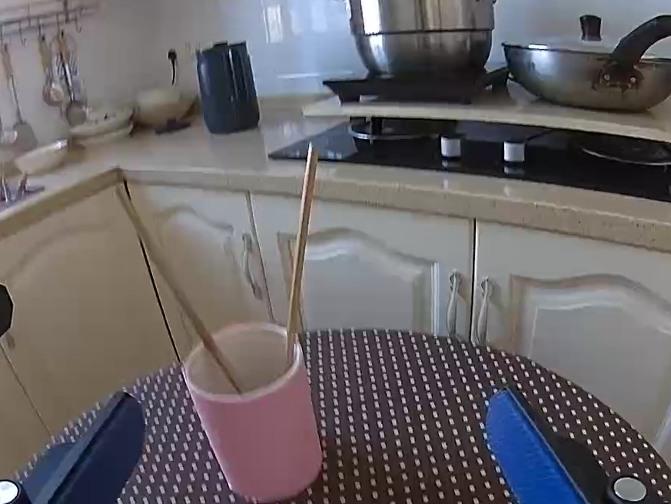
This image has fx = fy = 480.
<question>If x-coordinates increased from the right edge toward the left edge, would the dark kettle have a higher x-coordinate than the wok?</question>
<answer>yes</answer>
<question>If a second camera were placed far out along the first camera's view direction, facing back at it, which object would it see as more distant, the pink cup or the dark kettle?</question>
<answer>the pink cup</answer>
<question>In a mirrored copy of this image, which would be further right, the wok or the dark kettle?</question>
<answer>the dark kettle</answer>
